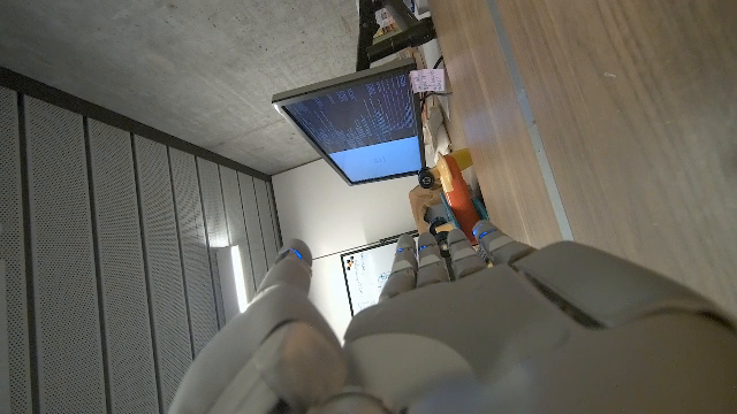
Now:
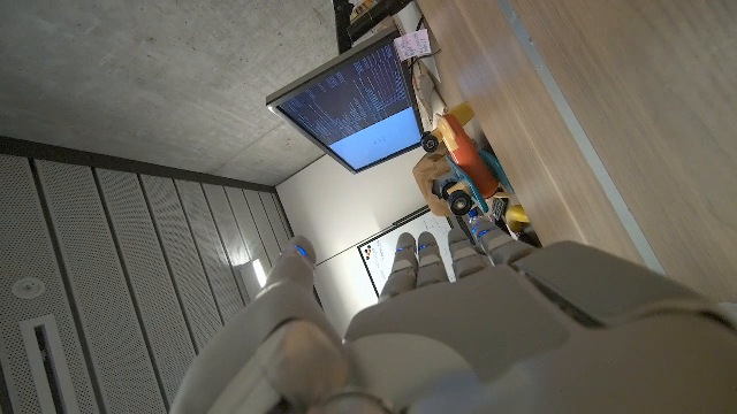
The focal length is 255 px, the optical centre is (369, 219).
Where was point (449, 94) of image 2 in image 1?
[455, 133]
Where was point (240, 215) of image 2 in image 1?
[229, 197]
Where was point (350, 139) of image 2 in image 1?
[351, 153]
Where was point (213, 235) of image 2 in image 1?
[197, 212]
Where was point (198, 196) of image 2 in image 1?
[190, 169]
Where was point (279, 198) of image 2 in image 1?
[272, 188]
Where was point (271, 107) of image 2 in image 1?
[276, 106]
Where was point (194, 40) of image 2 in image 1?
[215, 18]
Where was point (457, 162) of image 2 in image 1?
[450, 204]
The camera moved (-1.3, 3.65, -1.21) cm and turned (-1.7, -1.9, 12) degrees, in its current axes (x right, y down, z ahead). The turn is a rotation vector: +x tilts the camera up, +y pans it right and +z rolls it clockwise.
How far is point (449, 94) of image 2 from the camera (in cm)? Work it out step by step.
Same point in image 1: (455, 133)
Lens distortion: small, but non-square pixels can throw off triangulation
Depth: about 80.5 cm
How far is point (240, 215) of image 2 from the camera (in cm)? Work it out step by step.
Same point in image 1: (229, 197)
Lens distortion: small
With the camera's turn undone = (229, 197) rotated by (1.7, 1.9, -12) degrees = (237, 218)
Shift in x = 237 - 240 = -3 px, too small to triangulate
Depth: about 205.9 cm
